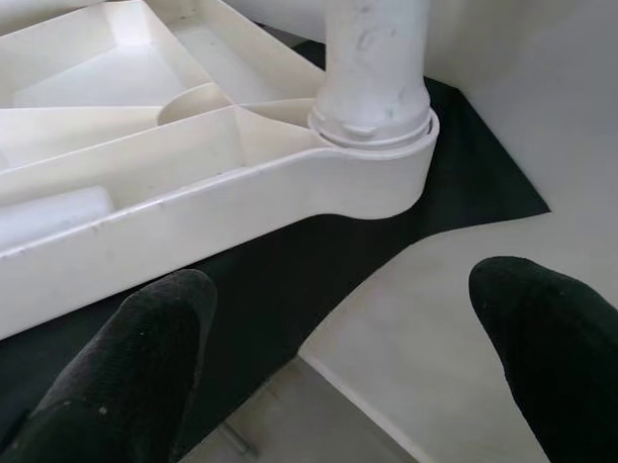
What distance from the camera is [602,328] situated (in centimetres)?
6.5

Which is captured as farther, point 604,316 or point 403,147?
point 403,147

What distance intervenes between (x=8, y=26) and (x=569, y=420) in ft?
1.507

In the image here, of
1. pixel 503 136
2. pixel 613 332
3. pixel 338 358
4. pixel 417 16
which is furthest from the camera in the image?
pixel 338 358

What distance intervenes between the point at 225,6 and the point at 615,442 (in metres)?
0.411

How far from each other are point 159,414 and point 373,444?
3.087 feet

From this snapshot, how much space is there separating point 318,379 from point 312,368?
0.100 feet

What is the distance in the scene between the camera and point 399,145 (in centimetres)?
20.7

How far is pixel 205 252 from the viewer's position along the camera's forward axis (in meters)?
0.216

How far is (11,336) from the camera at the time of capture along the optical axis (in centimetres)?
19.6

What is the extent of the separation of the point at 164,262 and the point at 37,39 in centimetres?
28.6

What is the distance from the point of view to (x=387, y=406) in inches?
32.94

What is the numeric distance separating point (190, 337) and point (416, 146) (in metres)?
0.165

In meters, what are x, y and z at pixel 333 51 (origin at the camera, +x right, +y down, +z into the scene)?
(0.011, -0.082, 0.187)

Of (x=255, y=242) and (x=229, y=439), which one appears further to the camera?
(x=229, y=439)

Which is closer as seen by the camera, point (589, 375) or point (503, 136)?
point (589, 375)

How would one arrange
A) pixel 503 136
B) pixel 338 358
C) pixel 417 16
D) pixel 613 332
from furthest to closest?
pixel 338 358
pixel 503 136
pixel 417 16
pixel 613 332

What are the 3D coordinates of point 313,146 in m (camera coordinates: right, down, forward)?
(0.002, -0.044, 0.212)

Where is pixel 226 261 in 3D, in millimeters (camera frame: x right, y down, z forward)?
(-45, 16, 227)

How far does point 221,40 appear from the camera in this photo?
408mm

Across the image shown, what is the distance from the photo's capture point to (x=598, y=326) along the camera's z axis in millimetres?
65

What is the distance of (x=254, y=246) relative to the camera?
0.764ft

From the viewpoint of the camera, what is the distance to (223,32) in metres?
0.400
